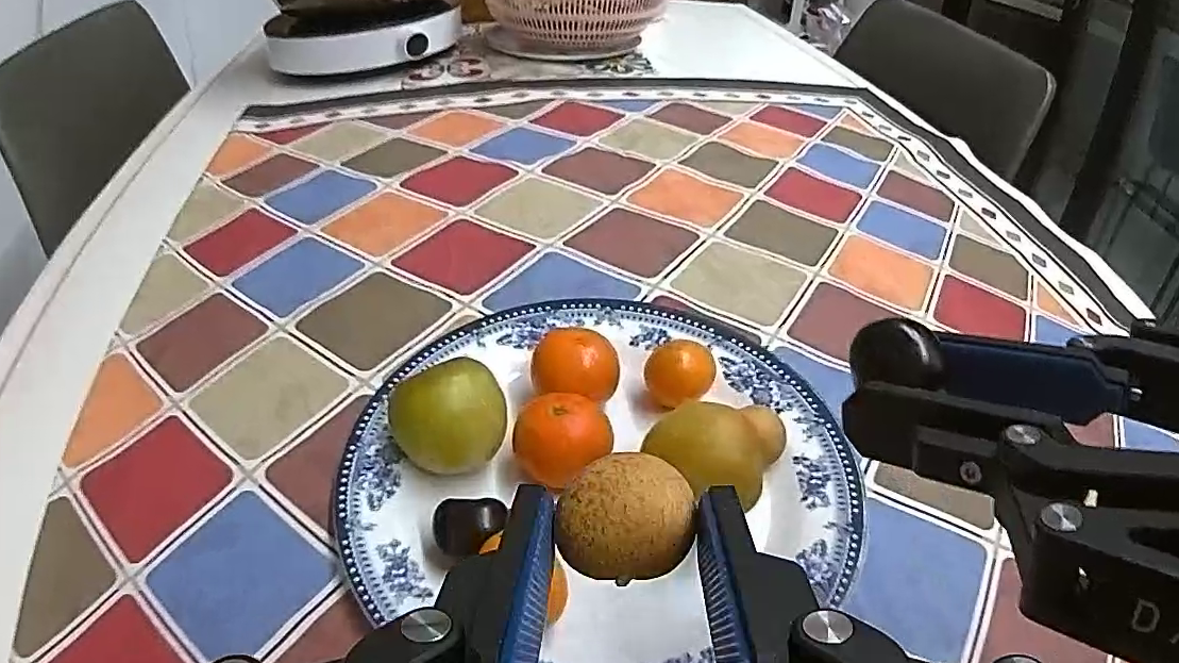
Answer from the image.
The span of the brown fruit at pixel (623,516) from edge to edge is 2.4 cm.
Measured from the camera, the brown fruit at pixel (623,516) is 11.0 cm away.
